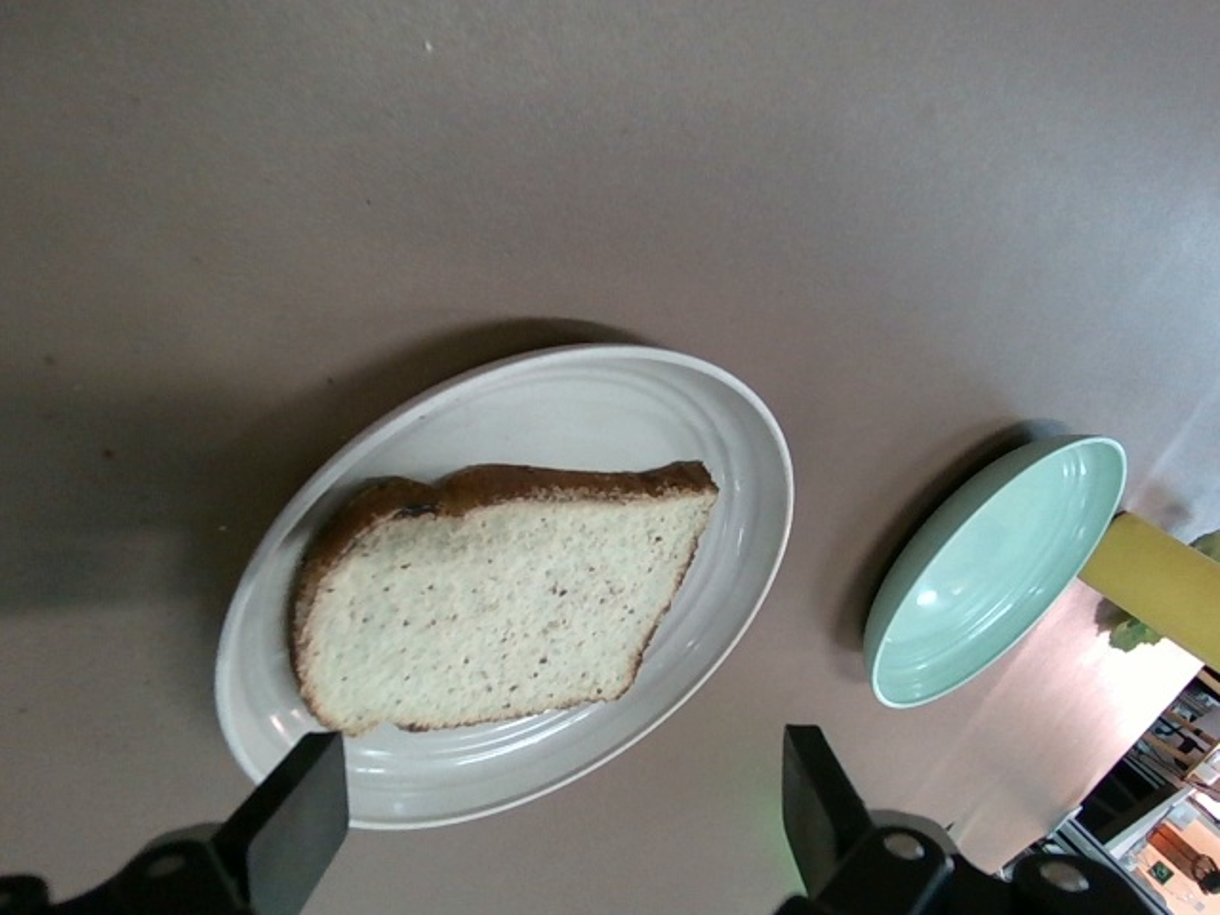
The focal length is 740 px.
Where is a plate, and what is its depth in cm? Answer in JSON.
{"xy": [994, 557], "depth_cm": 46.5}
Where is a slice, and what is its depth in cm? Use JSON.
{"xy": [498, 591], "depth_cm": 23.8}
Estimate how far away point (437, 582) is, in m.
0.224
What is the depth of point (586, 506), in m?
0.239
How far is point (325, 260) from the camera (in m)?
0.175
